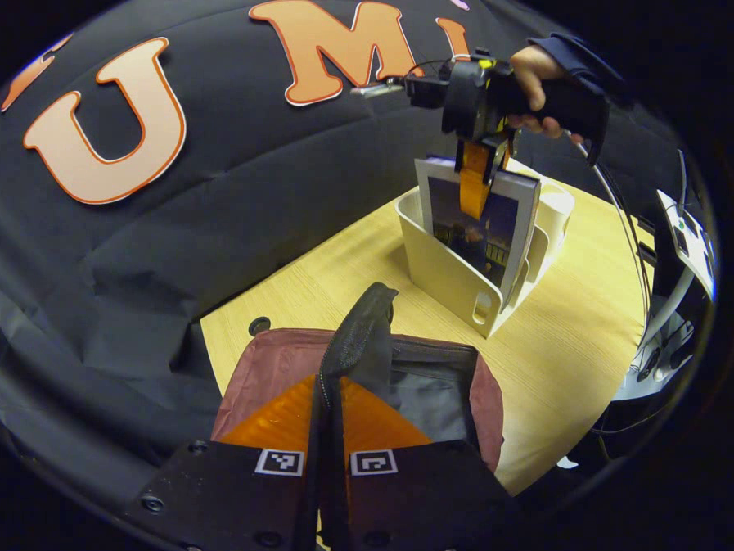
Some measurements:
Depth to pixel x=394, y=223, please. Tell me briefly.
Roughly 27.1 inches.
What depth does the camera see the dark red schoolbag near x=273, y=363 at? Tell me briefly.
It's roughly 13.3 inches from the lens.
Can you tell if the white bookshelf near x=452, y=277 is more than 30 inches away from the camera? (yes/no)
No.
